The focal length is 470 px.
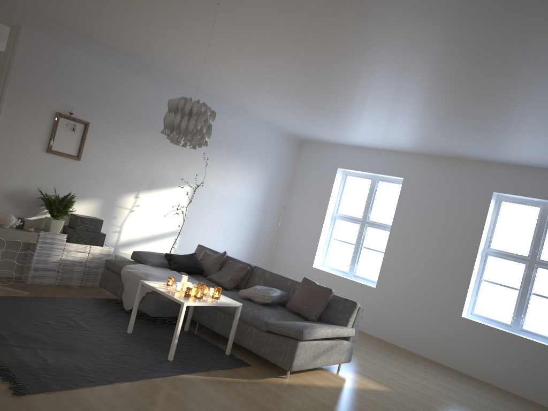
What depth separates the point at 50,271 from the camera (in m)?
5.34

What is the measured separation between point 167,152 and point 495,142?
4.11m

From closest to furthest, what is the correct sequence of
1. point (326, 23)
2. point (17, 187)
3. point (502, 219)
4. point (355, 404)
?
point (326, 23), point (355, 404), point (17, 187), point (502, 219)

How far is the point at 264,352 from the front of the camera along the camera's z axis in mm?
4383

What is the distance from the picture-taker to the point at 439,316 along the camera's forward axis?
21.3 ft

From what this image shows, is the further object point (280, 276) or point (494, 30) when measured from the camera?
point (280, 276)

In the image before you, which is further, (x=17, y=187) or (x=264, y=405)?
(x=17, y=187)

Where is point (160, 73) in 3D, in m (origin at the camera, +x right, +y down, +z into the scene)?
(-1.45, -1.79, 6.08)

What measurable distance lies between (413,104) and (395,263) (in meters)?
3.02

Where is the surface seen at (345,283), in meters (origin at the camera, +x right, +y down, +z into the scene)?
(1.14, 1.12, 7.50)

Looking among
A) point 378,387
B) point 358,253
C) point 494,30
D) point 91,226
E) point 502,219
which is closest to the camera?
point 494,30

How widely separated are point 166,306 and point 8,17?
3.32m

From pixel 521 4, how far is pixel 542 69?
0.88 m

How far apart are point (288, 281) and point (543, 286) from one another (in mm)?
3287

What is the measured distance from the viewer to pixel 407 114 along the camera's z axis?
5.08 meters

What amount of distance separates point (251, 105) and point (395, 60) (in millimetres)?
3257

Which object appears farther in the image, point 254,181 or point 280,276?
point 254,181

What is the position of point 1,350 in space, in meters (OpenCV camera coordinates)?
(-1.93, 0.97, 3.36)

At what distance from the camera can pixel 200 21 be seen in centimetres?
388

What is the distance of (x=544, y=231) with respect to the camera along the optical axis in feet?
19.9

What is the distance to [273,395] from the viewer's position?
3814mm

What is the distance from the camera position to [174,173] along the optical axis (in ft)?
21.8

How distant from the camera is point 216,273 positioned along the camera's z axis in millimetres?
5821
